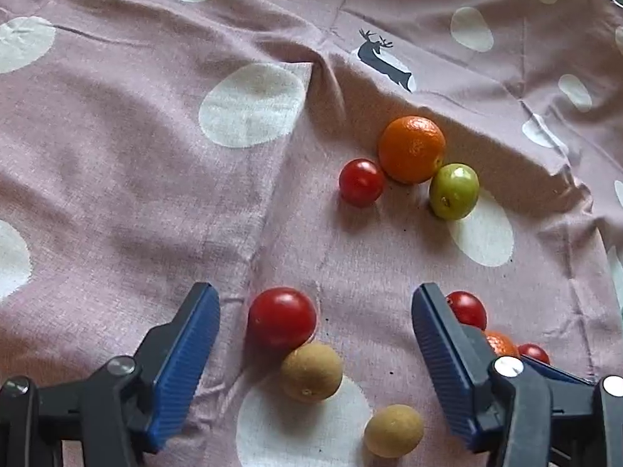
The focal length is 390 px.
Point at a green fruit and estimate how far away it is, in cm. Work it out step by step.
Location: (454, 189)
Opposite edges: (454, 163), (454, 220)
Size in the image = 220 - 163 = 57 px
True size ≈ 3.7 cm
Distance from the camera = focal length * true size / size in the image = 390 * 3.7 / 57 = 25.3 cm
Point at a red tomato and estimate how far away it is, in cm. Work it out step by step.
Location: (280, 316)
Opposite edges: (278, 349), (286, 287)
Size in the image = sqrt((286 - 278)^2 + (349 - 287)^2) = 63 px
True size ≈ 2.6 cm
Distance from the camera = focal length * true size / size in the image = 390 * 2.6 / 63 = 16.1 cm
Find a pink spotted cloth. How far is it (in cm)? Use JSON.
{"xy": [148, 112], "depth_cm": 20.3}
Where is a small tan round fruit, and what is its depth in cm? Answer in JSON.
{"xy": [395, 430], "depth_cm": 13.6}
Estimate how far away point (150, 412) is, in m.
0.067
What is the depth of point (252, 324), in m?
0.151
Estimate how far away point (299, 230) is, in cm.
20.6
